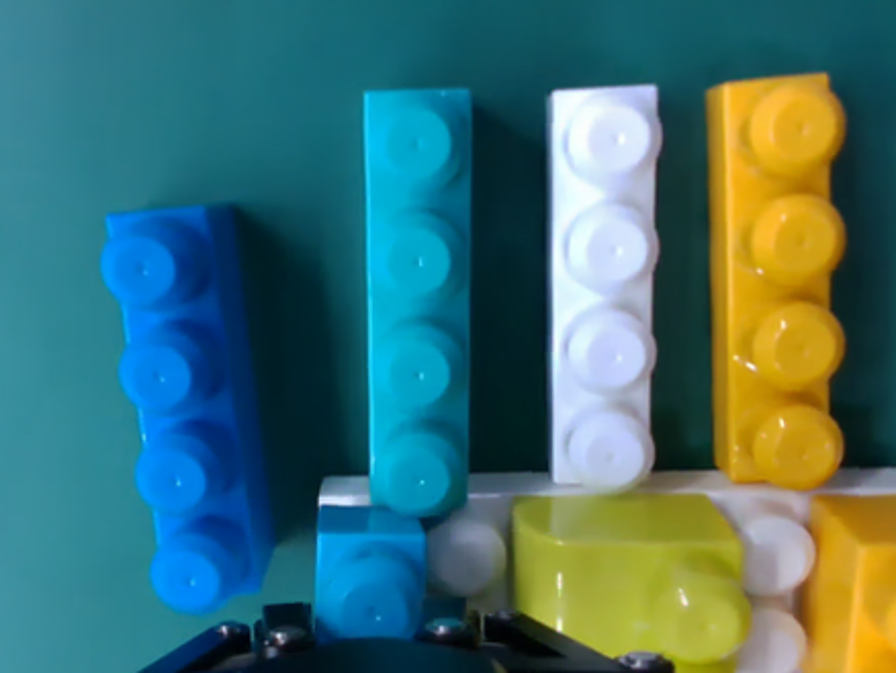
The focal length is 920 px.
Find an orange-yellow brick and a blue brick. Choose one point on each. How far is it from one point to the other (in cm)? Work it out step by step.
Orange-yellow brick: pixel (774, 115), depth ≈ 26.5 cm
Blue brick: pixel (170, 260), depth ≈ 26.1 cm
Offset in the image plane ≈ 17.7 cm
Depth offset = 26.5 - 26.1 = 0.4 cm
Straight-line distance = √(offset in the image plane² + depth offset²) = √(17.7² + 0.4²) = 17.7 cm
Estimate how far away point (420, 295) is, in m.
0.261
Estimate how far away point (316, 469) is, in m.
0.335
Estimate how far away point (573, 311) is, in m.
0.290
